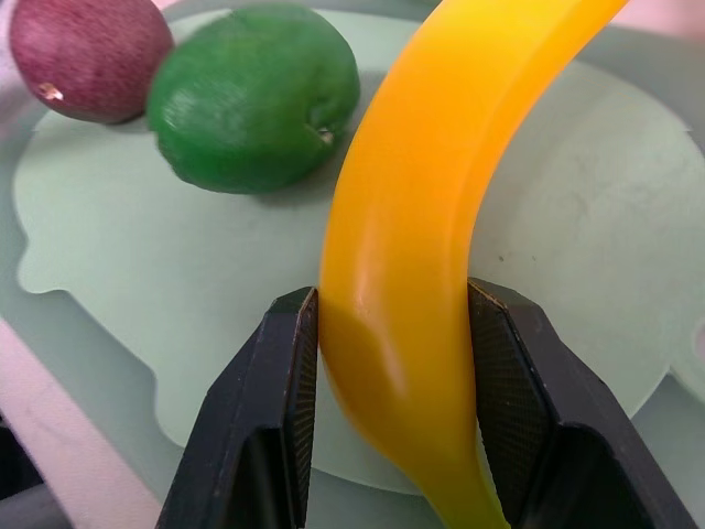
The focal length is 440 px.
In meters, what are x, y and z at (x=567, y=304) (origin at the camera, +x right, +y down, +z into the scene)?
(0.057, 0.010, 0.111)

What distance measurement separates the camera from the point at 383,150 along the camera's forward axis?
0.299 feet

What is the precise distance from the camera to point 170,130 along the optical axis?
123mm

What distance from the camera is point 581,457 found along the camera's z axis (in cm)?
5.8

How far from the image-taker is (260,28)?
123 mm

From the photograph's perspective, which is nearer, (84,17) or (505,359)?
(505,359)

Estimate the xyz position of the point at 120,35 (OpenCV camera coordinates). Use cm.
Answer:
(-9.0, -9.1, 17.1)

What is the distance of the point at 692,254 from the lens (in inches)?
4.25

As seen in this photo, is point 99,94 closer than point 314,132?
No

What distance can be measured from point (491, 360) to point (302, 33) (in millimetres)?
105

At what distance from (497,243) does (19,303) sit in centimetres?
16.3

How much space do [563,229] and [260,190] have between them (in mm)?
91

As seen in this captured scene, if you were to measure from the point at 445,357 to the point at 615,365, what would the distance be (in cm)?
4.8

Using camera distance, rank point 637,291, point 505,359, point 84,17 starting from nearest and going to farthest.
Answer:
1. point 505,359
2. point 637,291
3. point 84,17

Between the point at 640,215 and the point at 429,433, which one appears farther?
the point at 640,215

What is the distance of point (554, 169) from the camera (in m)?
0.132

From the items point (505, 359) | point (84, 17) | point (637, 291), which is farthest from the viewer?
point (84, 17)

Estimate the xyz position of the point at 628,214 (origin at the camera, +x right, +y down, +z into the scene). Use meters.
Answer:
(0.078, -0.014, 0.119)

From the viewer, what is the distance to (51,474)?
0.116 m

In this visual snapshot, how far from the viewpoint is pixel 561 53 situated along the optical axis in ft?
0.310

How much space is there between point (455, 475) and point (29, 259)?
0.172m

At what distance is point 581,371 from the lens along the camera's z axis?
0.064m

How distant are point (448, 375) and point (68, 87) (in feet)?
0.584
